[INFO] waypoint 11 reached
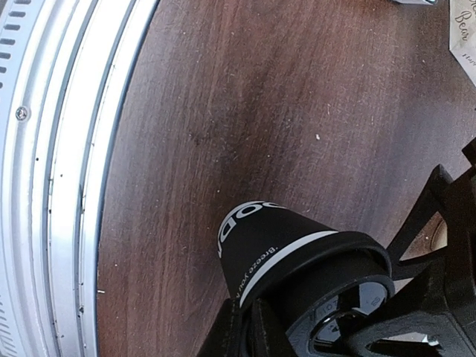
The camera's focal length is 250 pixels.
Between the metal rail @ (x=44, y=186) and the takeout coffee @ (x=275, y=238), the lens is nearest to the takeout coffee.
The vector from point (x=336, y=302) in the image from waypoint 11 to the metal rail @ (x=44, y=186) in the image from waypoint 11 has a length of 19.7 centimeters.
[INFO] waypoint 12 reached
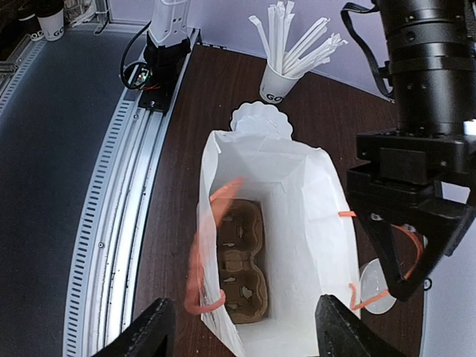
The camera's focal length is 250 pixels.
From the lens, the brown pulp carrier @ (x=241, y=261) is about 41.5 centimeters away.
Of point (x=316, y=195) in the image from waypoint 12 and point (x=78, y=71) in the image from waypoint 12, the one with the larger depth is point (x=78, y=71) in the image from waypoint 12.
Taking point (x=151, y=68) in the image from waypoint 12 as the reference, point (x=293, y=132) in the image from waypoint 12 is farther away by 8.9 centimeters.
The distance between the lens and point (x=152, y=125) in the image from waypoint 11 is 16.4 centimeters.
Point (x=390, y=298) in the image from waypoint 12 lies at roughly 42.6 centimeters from the camera.
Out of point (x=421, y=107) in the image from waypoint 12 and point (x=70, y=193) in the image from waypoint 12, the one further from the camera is point (x=70, y=193) in the image from waypoint 12.
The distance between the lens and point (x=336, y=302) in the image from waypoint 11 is 8.5 centimeters.
